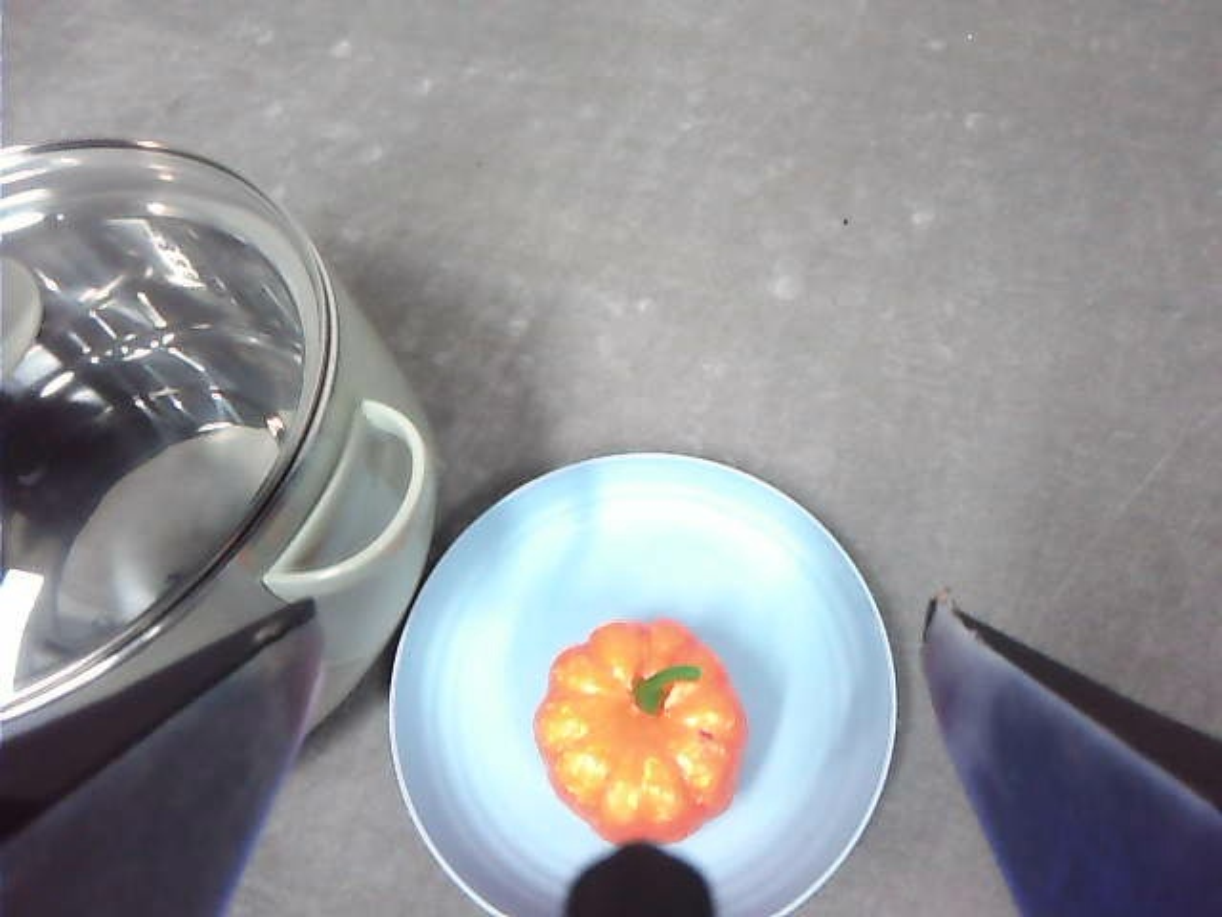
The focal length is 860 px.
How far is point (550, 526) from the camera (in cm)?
39.2
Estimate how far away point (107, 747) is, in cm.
8.3
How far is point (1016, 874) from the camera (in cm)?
10.7
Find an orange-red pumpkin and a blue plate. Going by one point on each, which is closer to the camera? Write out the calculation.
Orange-red pumpkin: at (640, 736), depth ≈ 29.9 cm
Blue plate: at (762, 554), depth ≈ 38.0 cm
Comparison: 29.9 < 38.0
Answer: orange-red pumpkin
